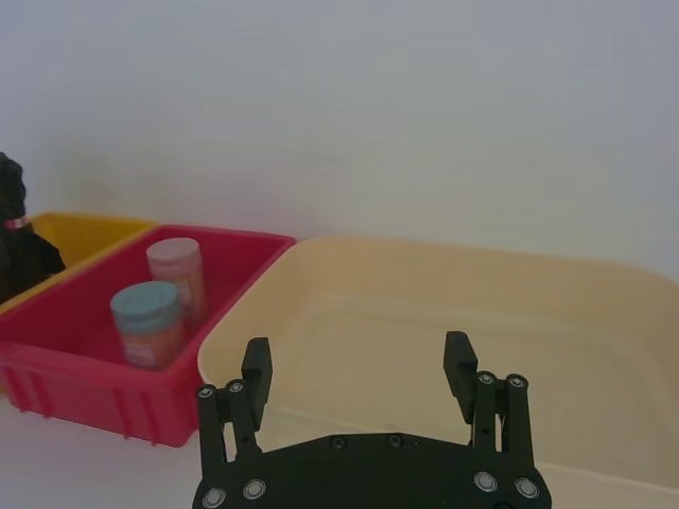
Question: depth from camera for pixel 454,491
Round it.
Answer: 0.10 meters

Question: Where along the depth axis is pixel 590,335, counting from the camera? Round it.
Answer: 0.39 meters

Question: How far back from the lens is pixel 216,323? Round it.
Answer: 0.31 meters

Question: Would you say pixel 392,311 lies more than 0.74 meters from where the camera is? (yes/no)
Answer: No

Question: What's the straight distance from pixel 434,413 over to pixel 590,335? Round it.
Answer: 0.18 meters

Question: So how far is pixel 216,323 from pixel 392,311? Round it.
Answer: 0.20 meters

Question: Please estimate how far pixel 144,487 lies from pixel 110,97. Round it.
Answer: 0.41 meters

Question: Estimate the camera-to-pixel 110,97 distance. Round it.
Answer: 0.47 meters

